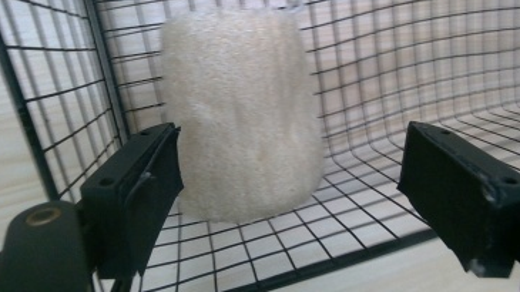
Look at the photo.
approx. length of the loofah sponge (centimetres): 7.4
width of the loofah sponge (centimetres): 5.3
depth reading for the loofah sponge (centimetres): 10.9
